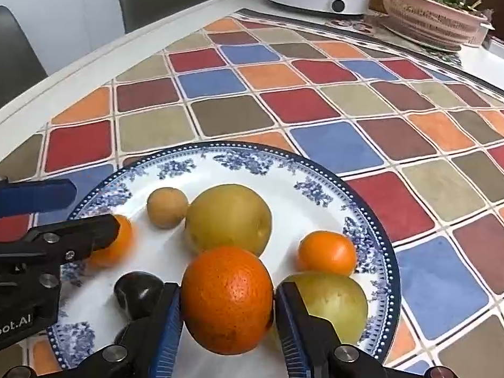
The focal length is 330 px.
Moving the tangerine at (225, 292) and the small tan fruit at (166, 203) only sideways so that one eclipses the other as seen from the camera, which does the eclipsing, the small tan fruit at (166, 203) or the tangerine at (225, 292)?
the tangerine

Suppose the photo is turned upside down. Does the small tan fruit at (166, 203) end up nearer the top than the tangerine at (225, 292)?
no

